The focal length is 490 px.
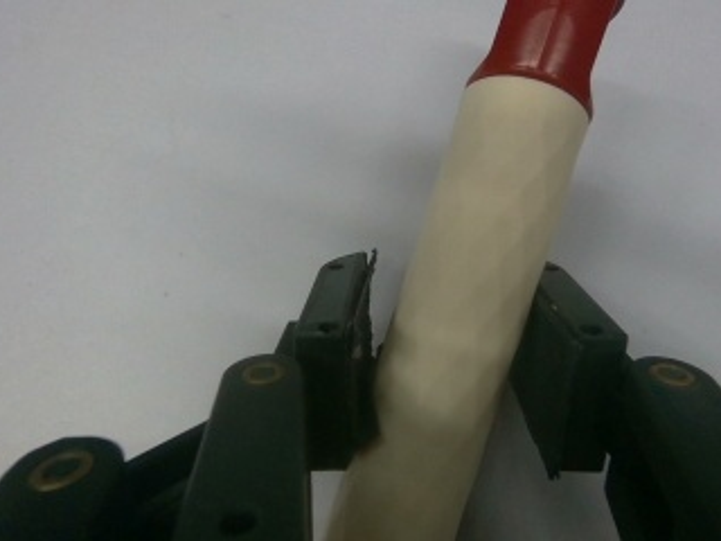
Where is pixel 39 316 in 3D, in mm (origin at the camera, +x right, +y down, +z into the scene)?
(-80, 12, 127)

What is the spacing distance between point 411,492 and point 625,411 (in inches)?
1.36

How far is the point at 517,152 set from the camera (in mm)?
75

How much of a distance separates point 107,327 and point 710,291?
0.488ft

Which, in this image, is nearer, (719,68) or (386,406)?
(386,406)

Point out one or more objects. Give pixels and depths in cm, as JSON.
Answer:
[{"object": "red end cap", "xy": [548, 34], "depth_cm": 7.5}, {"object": "cream handle", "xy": [487, 226], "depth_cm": 7.6}]

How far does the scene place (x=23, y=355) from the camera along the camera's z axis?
0.407 feet

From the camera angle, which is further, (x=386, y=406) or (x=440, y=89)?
(x=440, y=89)

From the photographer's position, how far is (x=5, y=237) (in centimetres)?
13.6

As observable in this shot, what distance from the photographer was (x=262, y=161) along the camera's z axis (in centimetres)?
13.8

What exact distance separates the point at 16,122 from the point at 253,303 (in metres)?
0.095

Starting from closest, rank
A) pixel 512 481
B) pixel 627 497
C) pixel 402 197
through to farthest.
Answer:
1. pixel 627 497
2. pixel 512 481
3. pixel 402 197

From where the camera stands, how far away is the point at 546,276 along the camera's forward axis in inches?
3.46

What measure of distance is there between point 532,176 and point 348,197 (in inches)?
2.52

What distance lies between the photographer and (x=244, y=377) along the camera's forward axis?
7.0 cm

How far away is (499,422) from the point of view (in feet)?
0.360

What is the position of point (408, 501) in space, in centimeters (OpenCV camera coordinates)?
(0.8, 3.6, 7.7)

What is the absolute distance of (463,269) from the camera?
7.7 cm
